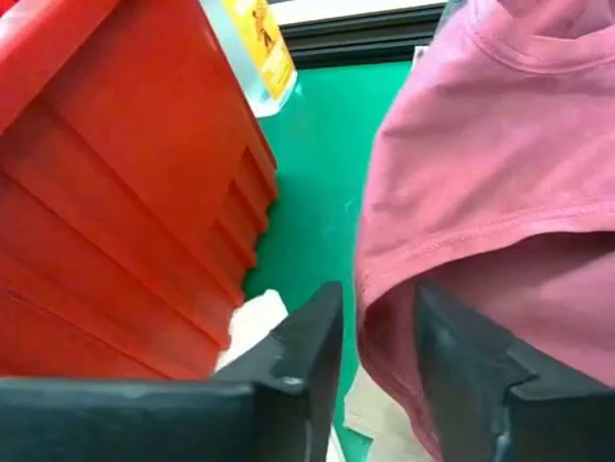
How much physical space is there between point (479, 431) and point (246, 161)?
26.1cm

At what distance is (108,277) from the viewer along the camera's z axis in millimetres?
184

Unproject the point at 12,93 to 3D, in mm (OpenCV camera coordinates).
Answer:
(-90, -42, 132)

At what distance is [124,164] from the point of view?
190 mm

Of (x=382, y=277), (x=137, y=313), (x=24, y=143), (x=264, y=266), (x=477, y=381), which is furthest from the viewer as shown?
(x=264, y=266)

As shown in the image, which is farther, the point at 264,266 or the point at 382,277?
the point at 264,266

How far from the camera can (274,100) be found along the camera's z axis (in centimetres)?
43.0

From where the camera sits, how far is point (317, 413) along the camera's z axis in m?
0.06

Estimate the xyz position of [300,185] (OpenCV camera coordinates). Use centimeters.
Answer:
(-0.6, -3.9, 35.7)

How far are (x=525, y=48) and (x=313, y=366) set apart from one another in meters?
0.10

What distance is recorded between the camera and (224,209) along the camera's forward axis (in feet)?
0.90

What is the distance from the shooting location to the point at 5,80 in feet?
0.43

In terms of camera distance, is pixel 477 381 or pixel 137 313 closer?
pixel 477 381

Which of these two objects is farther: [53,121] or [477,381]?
[53,121]

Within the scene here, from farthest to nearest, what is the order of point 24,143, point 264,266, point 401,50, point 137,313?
point 401,50, point 264,266, point 137,313, point 24,143

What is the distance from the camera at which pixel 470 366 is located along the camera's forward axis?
0.07 m

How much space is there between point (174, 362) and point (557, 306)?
0.19m

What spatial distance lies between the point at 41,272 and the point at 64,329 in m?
0.03

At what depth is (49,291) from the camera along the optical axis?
0.516ft

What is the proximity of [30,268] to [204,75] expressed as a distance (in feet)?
0.48

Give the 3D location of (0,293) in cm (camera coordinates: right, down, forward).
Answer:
(-10.1, 2.1, 14.2)

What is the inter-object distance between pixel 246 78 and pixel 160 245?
0.25m

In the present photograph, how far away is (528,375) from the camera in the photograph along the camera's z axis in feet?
0.20
